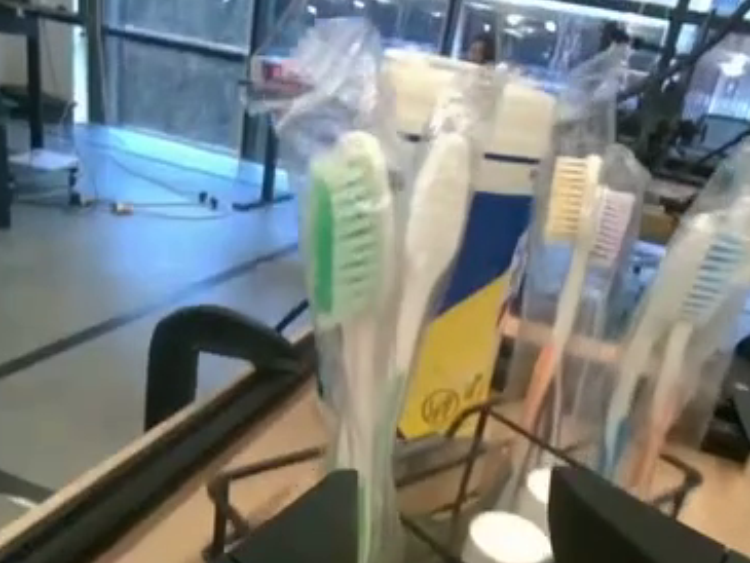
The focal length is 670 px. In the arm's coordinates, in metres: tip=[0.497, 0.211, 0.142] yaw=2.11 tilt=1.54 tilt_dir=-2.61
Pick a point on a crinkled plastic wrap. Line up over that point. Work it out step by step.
Crinkled plastic wrap: at (732, 237)
Going straight down, the gripper lands: below the picture
Offset right in the picture ≈ 0.066 m
Offset up in the picture ≈ 0.069 m
Picture right, in the arm's axes = (cos(yaw), sin(yaw)) = (cos(2.11), sin(2.11)) = (-0.513, 0.858)
Picture up, in the arm's axes = (-sin(yaw), cos(yaw)) = (-0.858, -0.513)
Move = offset right * picture right + offset up * picture up = 0.066 * (-0.513, 0.858) + 0.069 * (-0.858, -0.513) = (-0.093, 0.021) m
New position = tip + move = (0.497, 0.211) + (-0.093, 0.021) = (0.404, 0.232) m
Length of the move = sqrt((-0.093)^2 + 0.021^2) = 0.095 m
Lined up already (within 0.02 m)? 0.095 >= 0.02, so no
